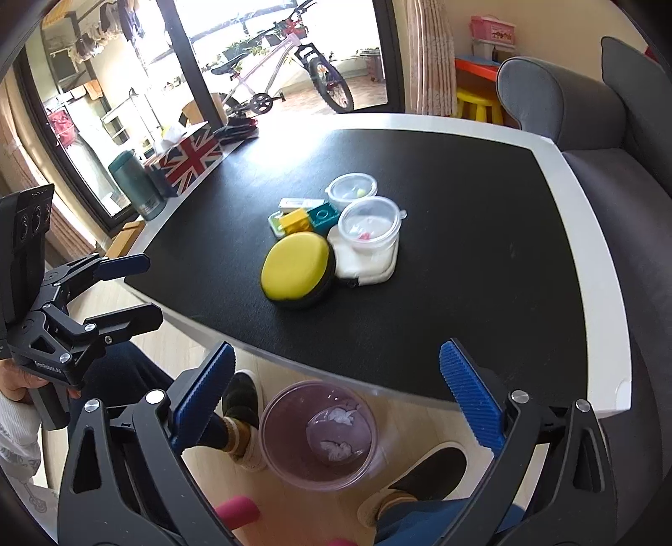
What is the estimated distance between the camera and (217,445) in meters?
0.403

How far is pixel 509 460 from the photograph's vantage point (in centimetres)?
4.0

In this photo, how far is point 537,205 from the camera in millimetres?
261

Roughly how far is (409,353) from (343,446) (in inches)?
17.83

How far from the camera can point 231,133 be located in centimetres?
54.2

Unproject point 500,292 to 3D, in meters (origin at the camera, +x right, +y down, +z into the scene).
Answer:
(0.157, 0.019, 0.209)

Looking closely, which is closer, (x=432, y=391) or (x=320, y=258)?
(x=432, y=391)

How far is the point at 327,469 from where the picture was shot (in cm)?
46.6

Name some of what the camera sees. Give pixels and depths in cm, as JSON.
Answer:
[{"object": "dark green flask", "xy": [137, 185], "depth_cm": 37.7}, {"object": "white wad", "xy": [365, 261], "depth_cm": 24.2}]

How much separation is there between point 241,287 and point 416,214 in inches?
8.55

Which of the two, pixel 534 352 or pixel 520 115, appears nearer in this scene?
pixel 534 352

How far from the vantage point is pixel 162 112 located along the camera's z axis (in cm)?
203.5

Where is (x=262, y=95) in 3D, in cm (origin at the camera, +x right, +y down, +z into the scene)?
(-46.0, -110.7, 130.0)

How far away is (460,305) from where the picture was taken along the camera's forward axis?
0.212 meters

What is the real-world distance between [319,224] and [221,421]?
0.459 m

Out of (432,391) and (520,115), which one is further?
(520,115)

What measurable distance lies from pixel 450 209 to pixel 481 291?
11.6 cm

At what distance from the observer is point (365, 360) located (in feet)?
0.663
